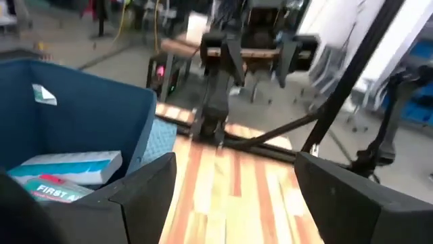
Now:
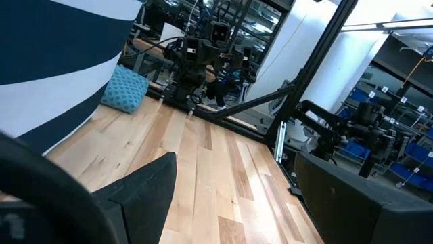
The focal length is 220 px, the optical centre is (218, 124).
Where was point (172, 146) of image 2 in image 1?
[203, 204]
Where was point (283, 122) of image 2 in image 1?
[315, 145]
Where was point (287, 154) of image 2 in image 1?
hidden
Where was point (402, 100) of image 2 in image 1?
out of view
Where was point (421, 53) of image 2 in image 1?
out of view
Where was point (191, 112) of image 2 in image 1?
[220, 147]
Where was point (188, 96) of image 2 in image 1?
[216, 129]
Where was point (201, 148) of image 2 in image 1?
[231, 197]
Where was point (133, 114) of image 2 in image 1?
hidden
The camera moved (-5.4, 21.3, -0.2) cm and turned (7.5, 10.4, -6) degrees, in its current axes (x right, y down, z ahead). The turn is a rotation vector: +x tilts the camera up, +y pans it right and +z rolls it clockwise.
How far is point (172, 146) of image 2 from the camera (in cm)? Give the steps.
Match in image 1: (203, 204)
Lens distortion: small
Corrected for the turn = (203, 204) rotated by (-7.5, -10.4, 6) degrees = (149, 237)
Parallax in y = 237 - 146 = 91 px
Pixels from centre = 237 - 124 = 113 px
Depth = (focal length * move down - pixels from centre * move ahead) / parallax = (220 * 21.3 - 113 * (-0.2)) / 91 = (4686 - (-22.6)) / 91 = 4708.6 / 91 = 51.7 cm
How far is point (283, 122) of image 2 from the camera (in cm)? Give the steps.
Match in image 1: (315, 145)
Lens distortion: small
Corrected for the turn = (315, 145) rotated by (-7.5, -10.4, 6) degrees = (268, 180)
Parallax in y = 180 - 122 = 58 px
Pixels from centre = 180 - 124 = 56 px
Depth = (focal length * move down - pixels from centre * move ahead) / parallax = (220 * 21.3 - 56 * (-0.2)) / 58 = (4686 - (-11.2)) / 58 = 4697.2 / 58 = 81.0 cm
